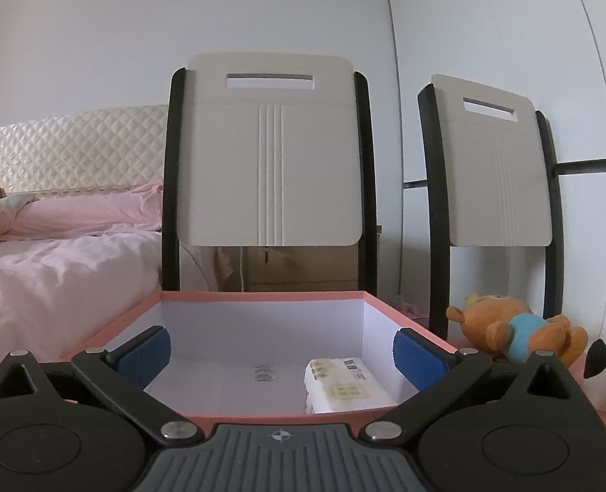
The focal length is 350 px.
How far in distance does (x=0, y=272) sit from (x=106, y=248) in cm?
24.4

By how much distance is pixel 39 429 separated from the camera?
48 millimetres

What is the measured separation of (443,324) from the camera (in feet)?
1.832

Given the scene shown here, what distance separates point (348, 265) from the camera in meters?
1.029

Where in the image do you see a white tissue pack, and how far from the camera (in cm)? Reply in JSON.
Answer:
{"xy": [341, 383], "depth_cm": 25.8}

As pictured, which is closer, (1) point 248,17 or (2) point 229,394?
(2) point 229,394

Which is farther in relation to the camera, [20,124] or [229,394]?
[20,124]

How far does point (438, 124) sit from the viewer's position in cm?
56.8

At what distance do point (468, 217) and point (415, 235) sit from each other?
2.737 ft

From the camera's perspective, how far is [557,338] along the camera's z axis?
29.5 centimetres

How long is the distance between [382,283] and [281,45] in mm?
1139

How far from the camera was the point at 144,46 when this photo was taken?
123.0 cm

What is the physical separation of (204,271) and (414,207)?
3.021 feet

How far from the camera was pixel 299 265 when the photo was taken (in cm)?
99.0

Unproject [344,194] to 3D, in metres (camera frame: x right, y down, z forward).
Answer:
(0.067, -0.081, 0.547)

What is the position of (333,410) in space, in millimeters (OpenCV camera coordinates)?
(22, 112, 219)

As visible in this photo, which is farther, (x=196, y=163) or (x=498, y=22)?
(x=498, y=22)

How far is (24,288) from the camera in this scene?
0.753ft
